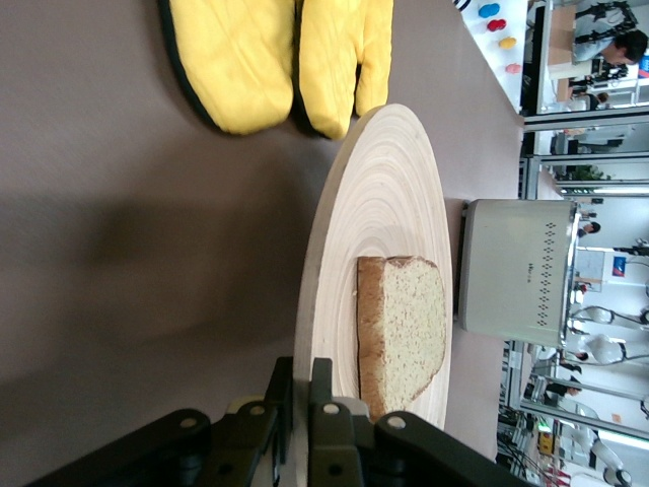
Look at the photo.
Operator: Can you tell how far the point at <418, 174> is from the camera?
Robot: 28.9 centimeters
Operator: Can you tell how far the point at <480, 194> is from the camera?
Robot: 82.6 centimeters
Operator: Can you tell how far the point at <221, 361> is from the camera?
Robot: 24.7 centimeters
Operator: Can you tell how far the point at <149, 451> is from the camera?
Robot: 10.0 centimeters
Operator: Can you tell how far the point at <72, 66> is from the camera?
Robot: 16.4 centimeters
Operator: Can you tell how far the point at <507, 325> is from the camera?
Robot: 66.8 centimeters
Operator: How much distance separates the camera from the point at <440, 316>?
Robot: 33.4 centimeters
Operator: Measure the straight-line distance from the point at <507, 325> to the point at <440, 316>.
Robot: 40.2 centimeters
